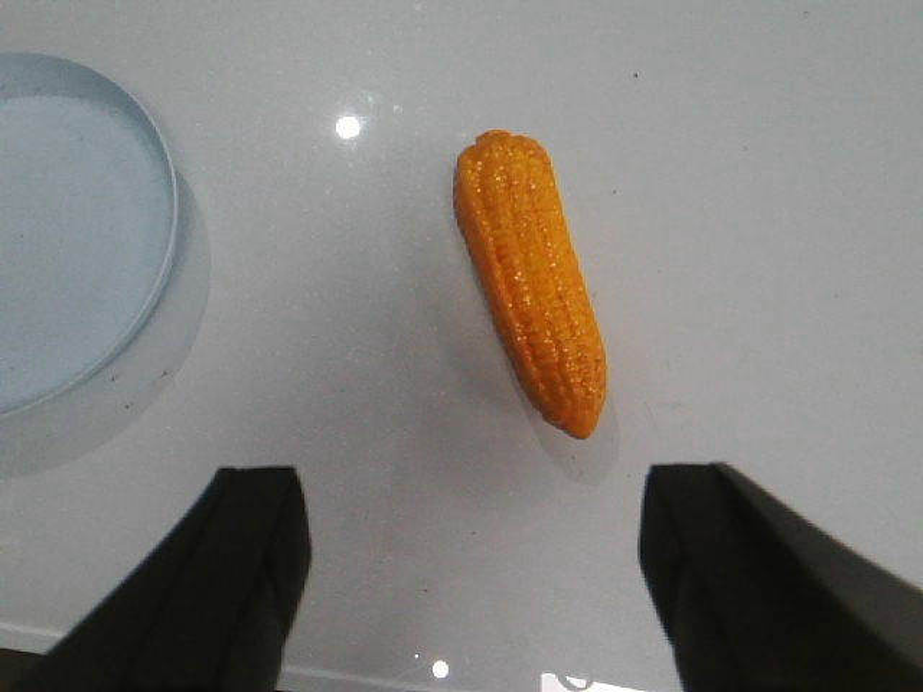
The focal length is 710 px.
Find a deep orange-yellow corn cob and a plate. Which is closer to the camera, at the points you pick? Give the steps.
Deep orange-yellow corn cob: at (508, 201), depth ≈ 29.7 cm
Plate: at (88, 180), depth ≈ 35.3 cm
Depths: 29.7 < 35.3
Closer: deep orange-yellow corn cob
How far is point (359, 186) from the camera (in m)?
0.35
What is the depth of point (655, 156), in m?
0.35
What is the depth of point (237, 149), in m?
0.36
